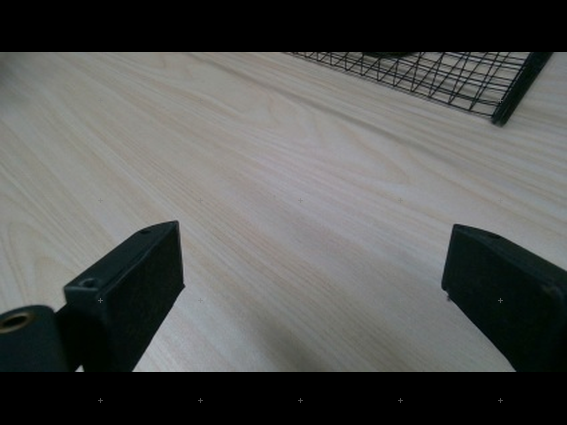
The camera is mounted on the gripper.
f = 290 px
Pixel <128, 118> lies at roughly 23.5cm from the camera.
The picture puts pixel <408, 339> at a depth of 12.1cm.
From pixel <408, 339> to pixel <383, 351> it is 1.2cm.
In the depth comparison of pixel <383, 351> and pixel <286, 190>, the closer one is pixel <383, 351>.
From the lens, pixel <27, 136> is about 24.1cm away.
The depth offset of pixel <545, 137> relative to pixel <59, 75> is -12.5cm.
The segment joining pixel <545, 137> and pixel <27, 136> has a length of 37.3cm.
